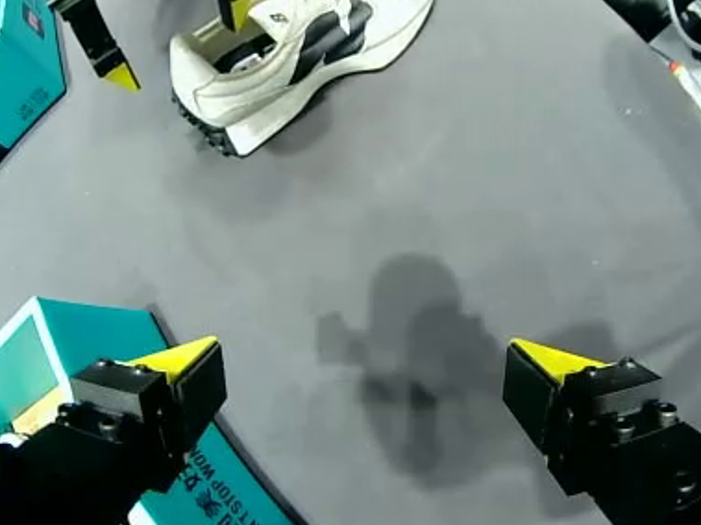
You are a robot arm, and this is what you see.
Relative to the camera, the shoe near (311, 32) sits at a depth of 26 cm.
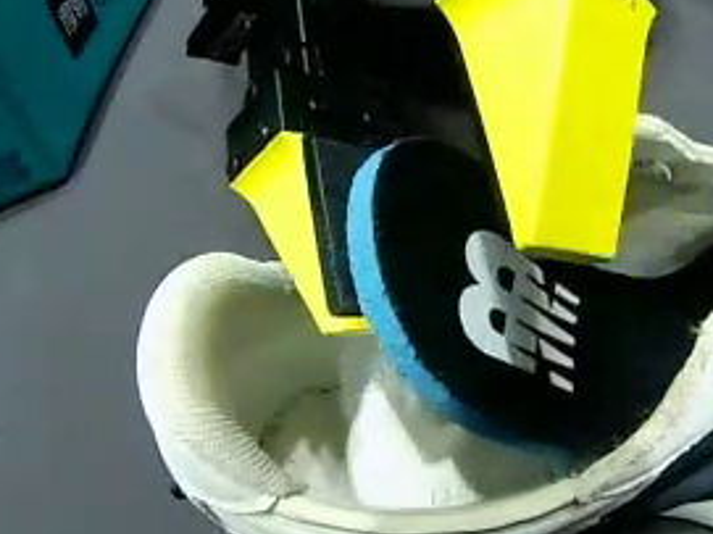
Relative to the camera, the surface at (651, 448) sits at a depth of 8 cm.
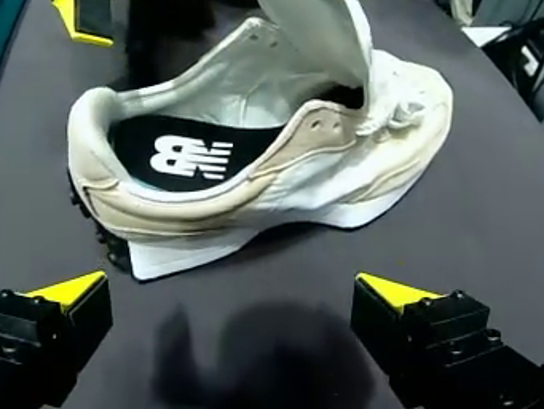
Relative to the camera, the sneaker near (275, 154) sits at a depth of 15 cm.
